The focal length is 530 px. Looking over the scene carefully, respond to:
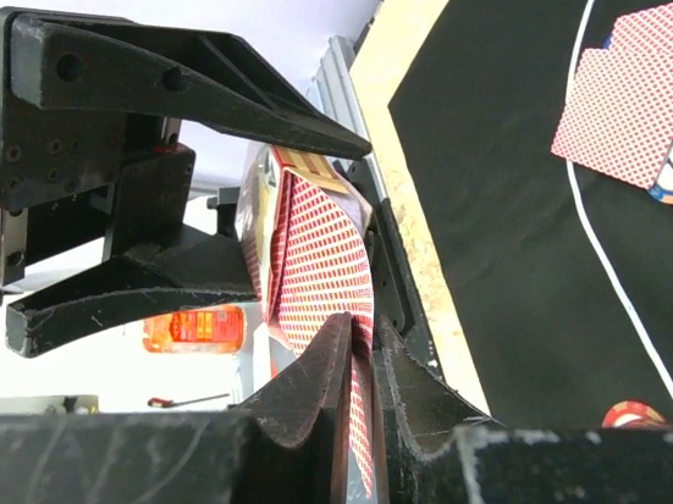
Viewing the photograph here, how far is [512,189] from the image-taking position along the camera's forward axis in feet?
1.16

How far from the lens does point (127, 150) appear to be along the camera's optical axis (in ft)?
0.72

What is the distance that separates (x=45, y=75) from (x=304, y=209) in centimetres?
8.1

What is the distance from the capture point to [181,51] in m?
0.20

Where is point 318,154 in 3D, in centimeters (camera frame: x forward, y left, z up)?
(20.7, 0.7, 3.8)

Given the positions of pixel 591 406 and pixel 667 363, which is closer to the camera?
pixel 667 363

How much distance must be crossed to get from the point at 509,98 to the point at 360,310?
27.3 centimetres

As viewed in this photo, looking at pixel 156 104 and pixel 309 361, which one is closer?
pixel 309 361

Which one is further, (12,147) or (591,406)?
(591,406)

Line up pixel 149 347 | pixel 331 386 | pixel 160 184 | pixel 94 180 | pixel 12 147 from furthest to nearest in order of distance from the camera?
1. pixel 149 347
2. pixel 160 184
3. pixel 94 180
4. pixel 12 147
5. pixel 331 386

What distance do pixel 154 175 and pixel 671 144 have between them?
235mm

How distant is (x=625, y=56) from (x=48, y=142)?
0.27 meters

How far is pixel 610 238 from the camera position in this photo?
280 mm

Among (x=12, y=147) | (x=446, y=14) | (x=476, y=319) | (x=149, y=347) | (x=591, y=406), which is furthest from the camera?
(x=149, y=347)

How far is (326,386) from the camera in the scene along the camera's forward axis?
0.09 meters

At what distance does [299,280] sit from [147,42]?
0.10 meters

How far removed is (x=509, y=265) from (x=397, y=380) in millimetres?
279

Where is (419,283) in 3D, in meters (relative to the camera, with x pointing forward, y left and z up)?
(0.448, -0.071, -0.027)

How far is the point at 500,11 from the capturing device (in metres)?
0.38

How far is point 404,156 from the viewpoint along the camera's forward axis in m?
0.49

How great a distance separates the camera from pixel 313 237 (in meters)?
0.17

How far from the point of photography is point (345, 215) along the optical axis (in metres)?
0.16

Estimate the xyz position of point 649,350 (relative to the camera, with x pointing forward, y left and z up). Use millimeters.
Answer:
(254, -156, -49)
